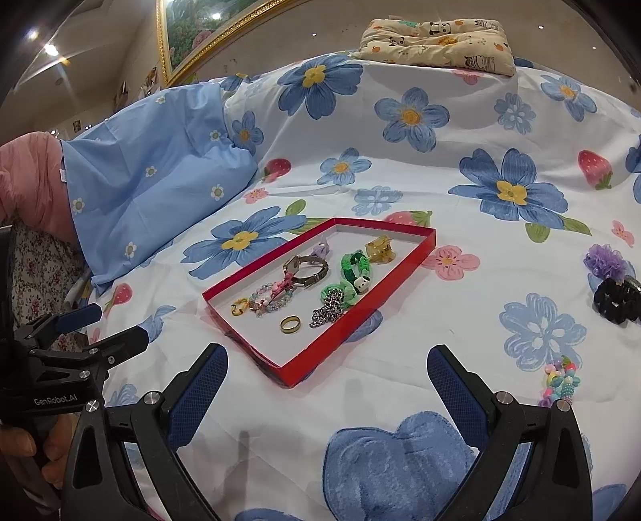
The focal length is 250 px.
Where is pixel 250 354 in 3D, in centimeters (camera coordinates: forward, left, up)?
(21.8, 7.1, -7.4)

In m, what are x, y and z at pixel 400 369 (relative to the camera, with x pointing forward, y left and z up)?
(0.186, -0.062, -0.077)

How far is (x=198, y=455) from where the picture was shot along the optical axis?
5.06 inches

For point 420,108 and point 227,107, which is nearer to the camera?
point 420,108

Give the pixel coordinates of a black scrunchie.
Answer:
[617, 301]

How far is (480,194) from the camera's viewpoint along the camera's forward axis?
0.419 m

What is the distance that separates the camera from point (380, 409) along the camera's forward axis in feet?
0.522

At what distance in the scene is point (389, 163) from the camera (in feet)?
1.819

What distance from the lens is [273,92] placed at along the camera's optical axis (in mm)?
605

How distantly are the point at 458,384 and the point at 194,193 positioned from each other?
0.758m

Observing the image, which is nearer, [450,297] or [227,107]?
[450,297]

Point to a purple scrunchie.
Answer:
(605, 261)

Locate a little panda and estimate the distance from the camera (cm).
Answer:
(353, 287), 28.5 cm

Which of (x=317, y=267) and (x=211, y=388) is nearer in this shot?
(x=211, y=388)

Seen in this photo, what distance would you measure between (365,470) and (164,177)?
35.57 inches

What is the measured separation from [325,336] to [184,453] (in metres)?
0.157

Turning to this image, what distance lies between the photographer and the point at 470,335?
198mm

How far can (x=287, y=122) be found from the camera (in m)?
0.636

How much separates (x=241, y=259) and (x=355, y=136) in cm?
43.1

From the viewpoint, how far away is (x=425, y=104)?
45.4cm
